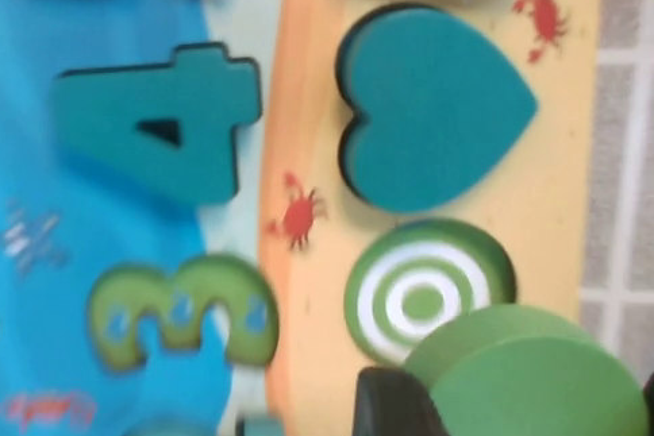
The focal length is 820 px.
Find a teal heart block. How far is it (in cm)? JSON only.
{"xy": [442, 105], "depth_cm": 14.4}
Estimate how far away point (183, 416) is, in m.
0.174
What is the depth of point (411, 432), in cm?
9.2
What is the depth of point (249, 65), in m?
0.144
